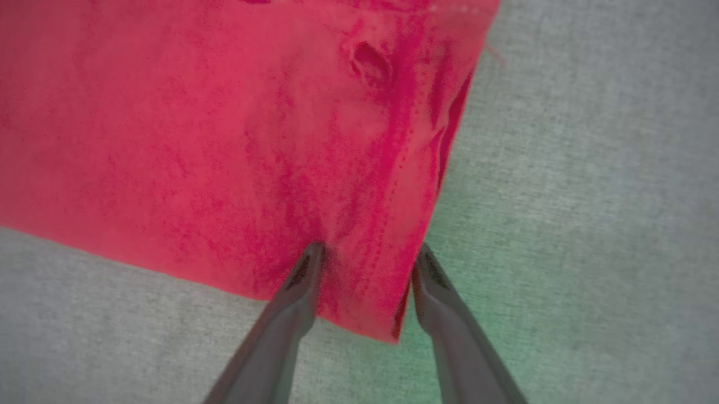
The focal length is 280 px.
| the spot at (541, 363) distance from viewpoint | 4.0 inches |
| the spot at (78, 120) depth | 3.8 inches |
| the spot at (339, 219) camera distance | 3.8 inches |
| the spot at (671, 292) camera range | 3.9 inches |
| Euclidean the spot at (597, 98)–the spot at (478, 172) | 1.9 inches |
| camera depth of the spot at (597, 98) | 3.7 inches |
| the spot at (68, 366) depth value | 4.4 inches |
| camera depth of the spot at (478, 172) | 3.7 inches |
